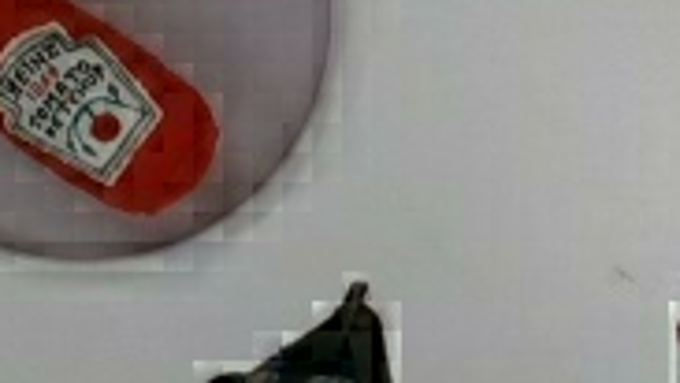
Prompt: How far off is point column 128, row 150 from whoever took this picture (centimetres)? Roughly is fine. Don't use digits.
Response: forty-seven centimetres

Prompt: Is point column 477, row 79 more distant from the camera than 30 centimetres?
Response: yep

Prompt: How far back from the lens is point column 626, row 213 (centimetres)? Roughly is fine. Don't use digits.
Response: fifty-three centimetres

